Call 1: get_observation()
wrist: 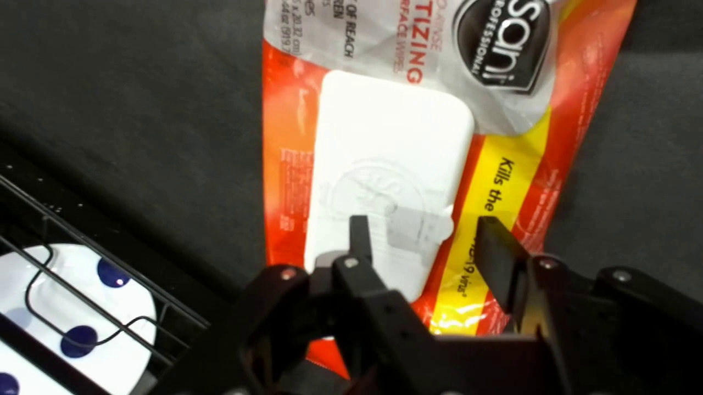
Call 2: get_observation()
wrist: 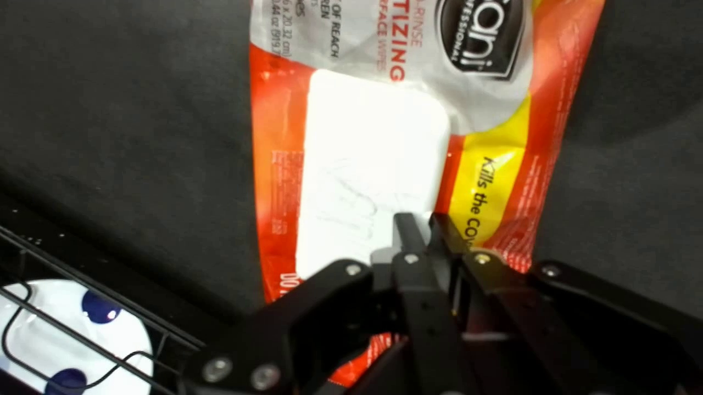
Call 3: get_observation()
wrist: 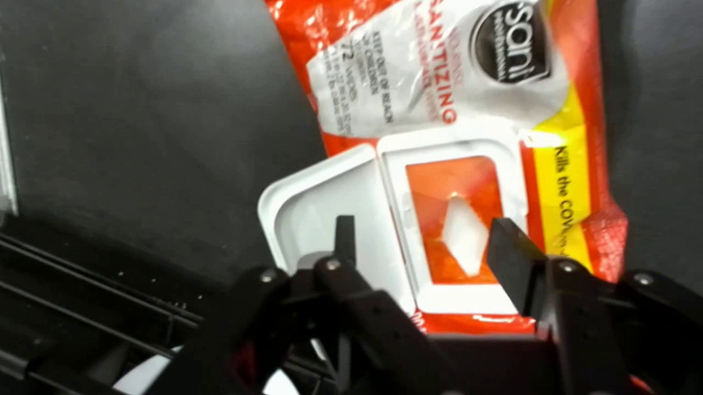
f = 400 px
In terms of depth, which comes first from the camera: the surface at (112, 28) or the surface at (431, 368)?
surface at (431, 368)

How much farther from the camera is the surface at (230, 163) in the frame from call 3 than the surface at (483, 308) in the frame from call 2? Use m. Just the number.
0.165

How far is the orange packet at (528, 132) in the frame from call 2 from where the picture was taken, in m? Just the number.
0.155

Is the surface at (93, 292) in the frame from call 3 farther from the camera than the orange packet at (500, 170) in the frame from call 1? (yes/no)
Yes.

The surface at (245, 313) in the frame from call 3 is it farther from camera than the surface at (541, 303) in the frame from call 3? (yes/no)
No.

